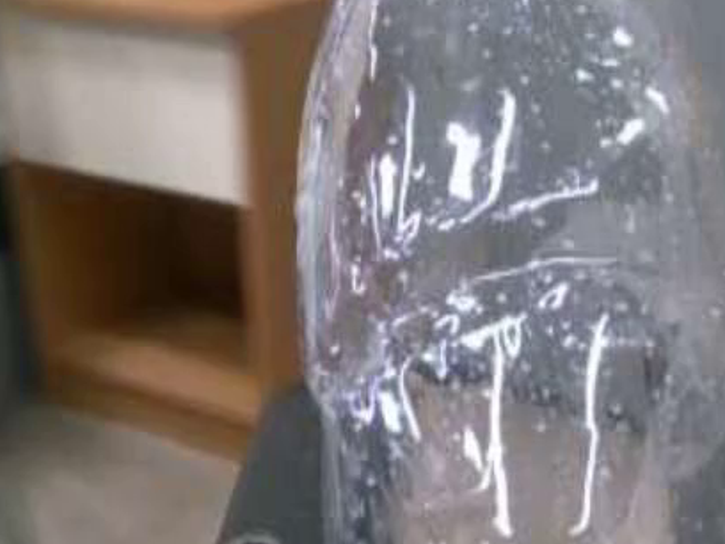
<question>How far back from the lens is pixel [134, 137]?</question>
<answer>Seen from the camera, pixel [134, 137] lies at a depth of 1033 millimeters.</answer>
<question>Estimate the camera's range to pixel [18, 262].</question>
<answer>Looking through the camera, pixel [18, 262] is about 1247 millimeters away.</answer>
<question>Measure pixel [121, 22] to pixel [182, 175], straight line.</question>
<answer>As the crow flies, pixel [121, 22] to pixel [182, 175] is 135 millimeters.</answer>
